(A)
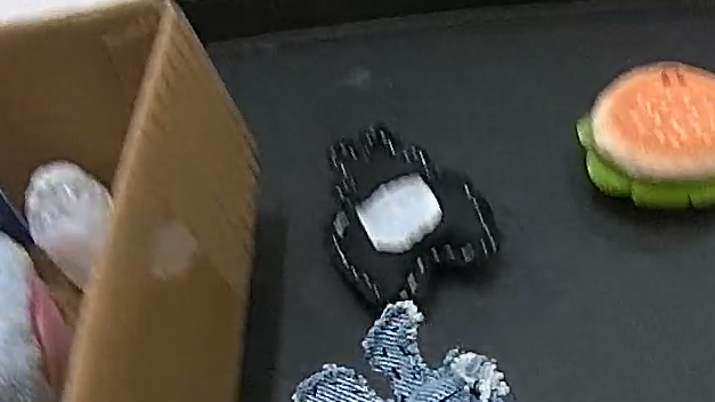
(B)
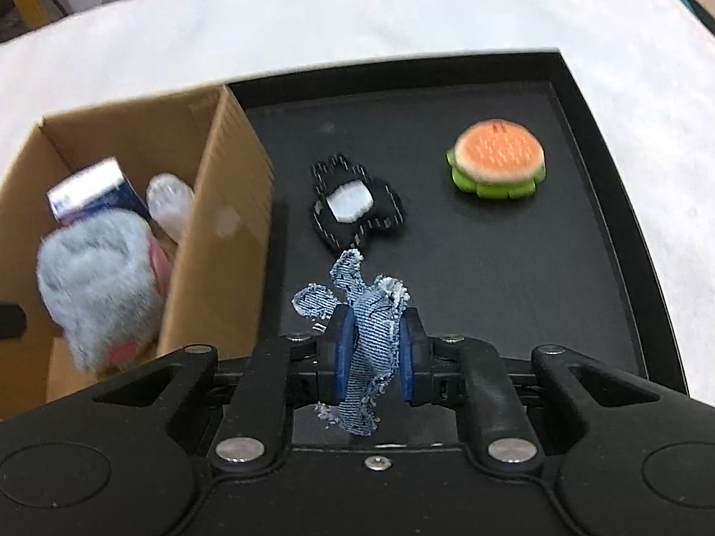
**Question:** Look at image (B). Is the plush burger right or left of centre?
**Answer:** right

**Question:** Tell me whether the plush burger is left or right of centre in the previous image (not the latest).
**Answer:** right

